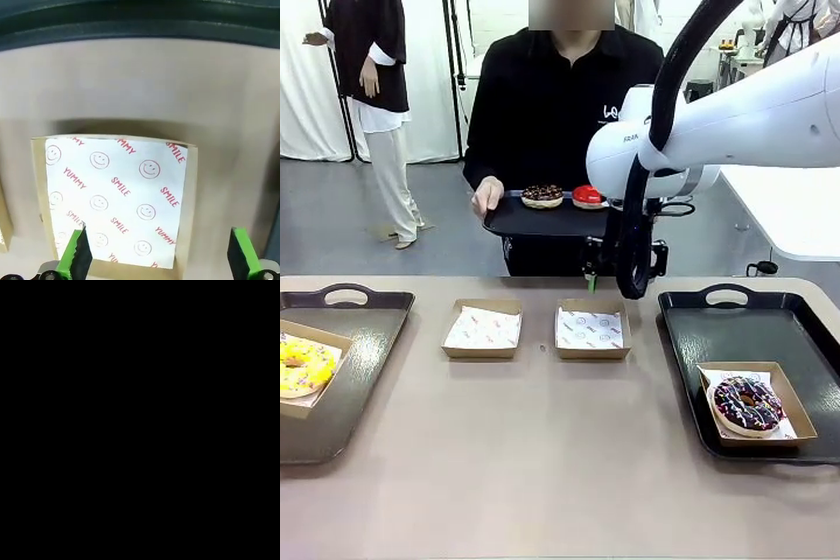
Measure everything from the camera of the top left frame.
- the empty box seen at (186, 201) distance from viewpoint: 22.3 cm
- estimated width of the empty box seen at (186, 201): 14.0 cm
